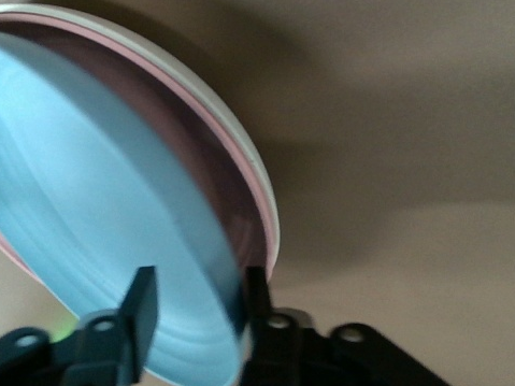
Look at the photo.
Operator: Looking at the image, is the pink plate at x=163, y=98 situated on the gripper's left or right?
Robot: left
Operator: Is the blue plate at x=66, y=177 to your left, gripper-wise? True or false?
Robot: true
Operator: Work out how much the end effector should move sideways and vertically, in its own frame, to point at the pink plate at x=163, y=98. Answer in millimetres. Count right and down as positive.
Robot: [-15, -74]
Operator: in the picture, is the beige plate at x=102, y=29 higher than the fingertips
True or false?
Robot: true
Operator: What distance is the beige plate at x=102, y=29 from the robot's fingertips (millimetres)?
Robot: 104
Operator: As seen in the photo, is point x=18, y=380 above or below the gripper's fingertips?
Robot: below
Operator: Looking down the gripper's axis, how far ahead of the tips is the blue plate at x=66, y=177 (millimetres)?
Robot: 55
